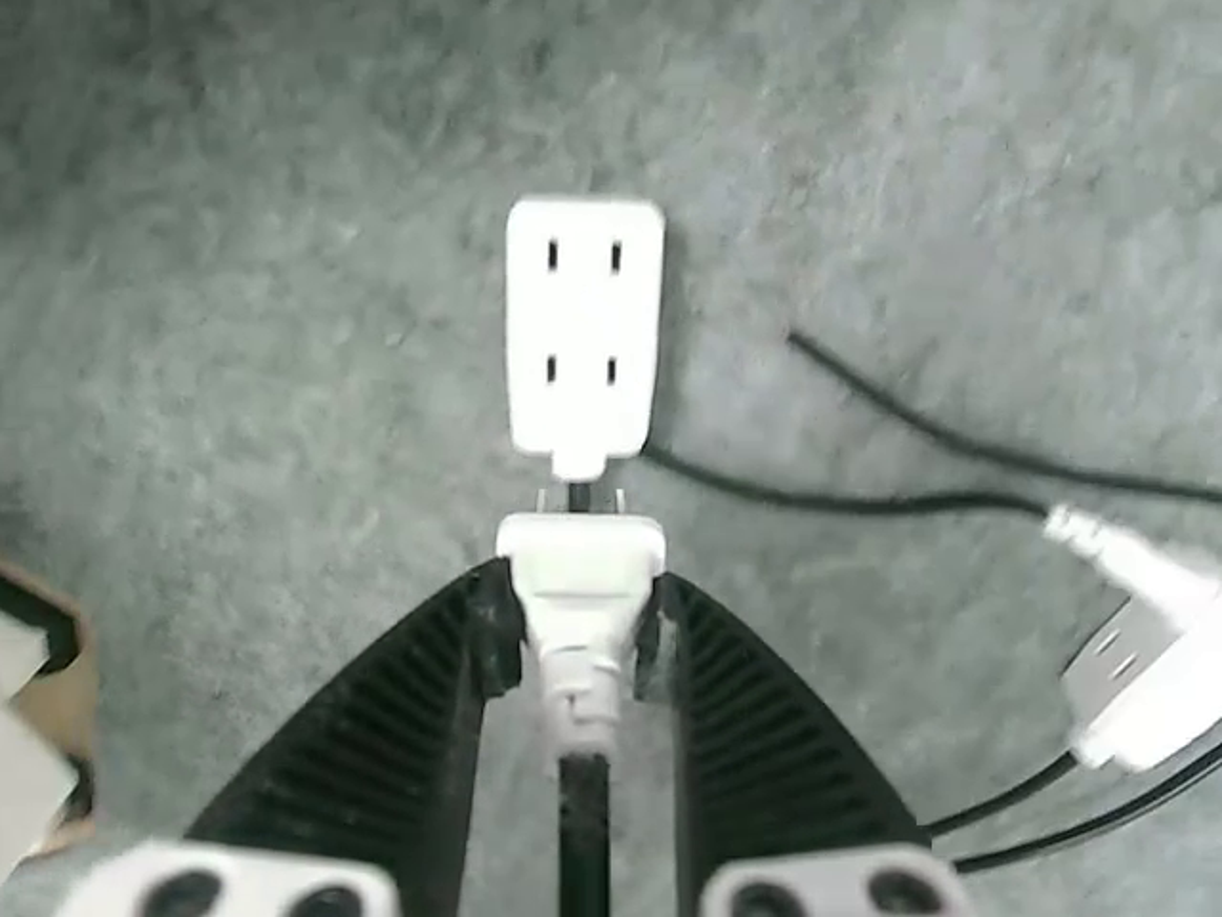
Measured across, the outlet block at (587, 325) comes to 2.9 cm.
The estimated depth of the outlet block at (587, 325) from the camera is 16.3 cm.
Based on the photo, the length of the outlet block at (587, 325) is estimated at 5.6 cm.
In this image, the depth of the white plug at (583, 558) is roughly 12.5 cm.
